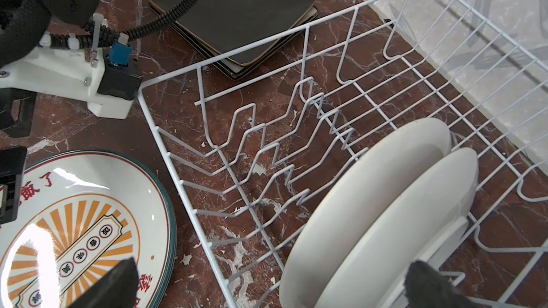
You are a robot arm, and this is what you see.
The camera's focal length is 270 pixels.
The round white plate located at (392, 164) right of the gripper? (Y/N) Y
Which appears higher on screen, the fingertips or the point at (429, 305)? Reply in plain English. In the photo, the fingertips appear higher than the point at (429, 305).
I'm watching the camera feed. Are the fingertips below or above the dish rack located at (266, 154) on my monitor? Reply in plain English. In the photo, the fingertips are below the dish rack located at (266, 154).
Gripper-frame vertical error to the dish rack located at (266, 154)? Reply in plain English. It's 11.7 centimetres down.
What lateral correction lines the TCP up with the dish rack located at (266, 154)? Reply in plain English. 0.1 centimetres right, more or less.
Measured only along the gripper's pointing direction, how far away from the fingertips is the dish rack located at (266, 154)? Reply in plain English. Around 24.1 centimetres forward.
